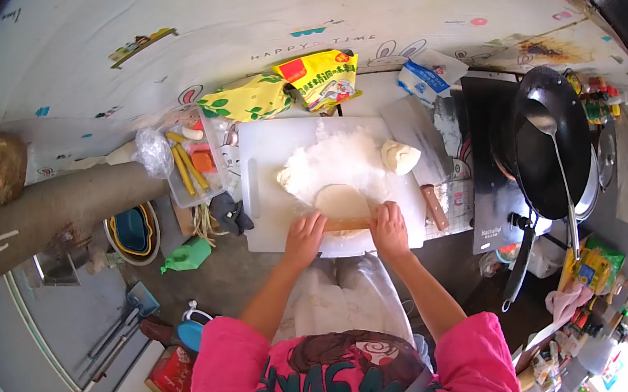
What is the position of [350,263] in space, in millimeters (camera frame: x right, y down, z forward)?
(110, 206, 721)

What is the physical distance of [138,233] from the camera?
829 millimetres

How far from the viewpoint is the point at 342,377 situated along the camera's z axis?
22.1 centimetres

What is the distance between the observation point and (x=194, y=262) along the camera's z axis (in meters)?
1.09

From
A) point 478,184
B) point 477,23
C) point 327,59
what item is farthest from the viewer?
point 478,184

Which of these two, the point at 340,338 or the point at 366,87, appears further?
the point at 366,87

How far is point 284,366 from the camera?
0.26 m

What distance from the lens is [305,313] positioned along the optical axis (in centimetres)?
42.8

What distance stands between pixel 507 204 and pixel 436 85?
34.2cm

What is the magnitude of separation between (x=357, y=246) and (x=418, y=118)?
1.115 ft

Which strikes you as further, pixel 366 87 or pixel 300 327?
pixel 366 87

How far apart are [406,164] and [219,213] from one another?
0.45 metres

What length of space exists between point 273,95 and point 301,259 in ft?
1.06

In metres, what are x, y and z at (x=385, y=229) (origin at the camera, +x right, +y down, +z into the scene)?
(0.147, 0.068, 0.484)

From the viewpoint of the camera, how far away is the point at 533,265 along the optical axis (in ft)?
3.03

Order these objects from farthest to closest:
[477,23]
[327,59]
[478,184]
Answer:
[478,184] → [327,59] → [477,23]

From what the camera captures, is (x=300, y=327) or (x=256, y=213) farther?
(x=256, y=213)

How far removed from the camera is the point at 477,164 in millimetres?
461

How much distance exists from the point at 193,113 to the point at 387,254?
1.746 feet

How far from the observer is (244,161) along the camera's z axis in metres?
0.56

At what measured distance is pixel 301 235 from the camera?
506mm

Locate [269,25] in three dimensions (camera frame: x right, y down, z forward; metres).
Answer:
(-0.055, -0.201, 0.235)

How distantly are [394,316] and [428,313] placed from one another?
0.08m
